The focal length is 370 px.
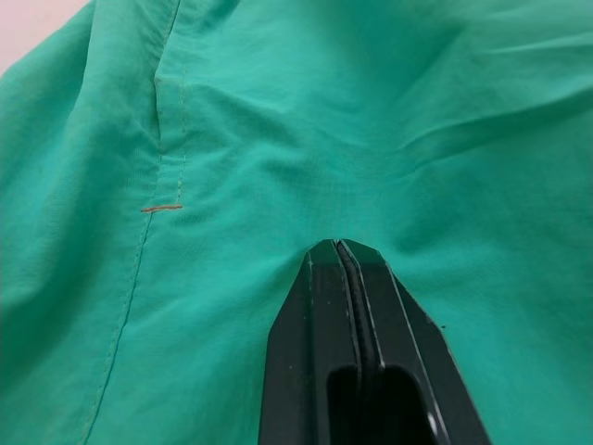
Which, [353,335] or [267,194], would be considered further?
[267,194]

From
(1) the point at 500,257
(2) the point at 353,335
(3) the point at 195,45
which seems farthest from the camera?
(3) the point at 195,45

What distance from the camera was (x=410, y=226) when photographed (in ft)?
0.320

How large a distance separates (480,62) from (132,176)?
0.100m

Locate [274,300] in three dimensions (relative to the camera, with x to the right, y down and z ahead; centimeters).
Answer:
(-0.5, 1.9, 8.7)

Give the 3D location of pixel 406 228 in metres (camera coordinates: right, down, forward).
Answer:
(0.029, 0.002, 0.097)

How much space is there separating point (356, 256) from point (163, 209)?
0.054 m

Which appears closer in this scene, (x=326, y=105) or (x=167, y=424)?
(x=167, y=424)

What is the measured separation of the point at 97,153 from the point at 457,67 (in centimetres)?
10.1

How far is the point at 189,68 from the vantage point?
124 mm

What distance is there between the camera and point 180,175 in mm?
104

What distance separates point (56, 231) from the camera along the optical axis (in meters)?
0.084

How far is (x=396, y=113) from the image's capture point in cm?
11.4

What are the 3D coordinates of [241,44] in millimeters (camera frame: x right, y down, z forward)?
(-20, -66, 134)

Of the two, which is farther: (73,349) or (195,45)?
(195,45)

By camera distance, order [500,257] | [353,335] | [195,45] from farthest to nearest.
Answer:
[195,45], [500,257], [353,335]

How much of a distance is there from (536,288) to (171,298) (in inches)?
3.37

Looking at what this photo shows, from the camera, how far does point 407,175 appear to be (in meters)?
0.104

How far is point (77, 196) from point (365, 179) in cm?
7.7

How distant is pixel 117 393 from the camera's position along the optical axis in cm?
7.6

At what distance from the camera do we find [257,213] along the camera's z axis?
0.325ft

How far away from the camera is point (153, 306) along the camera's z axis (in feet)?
0.281
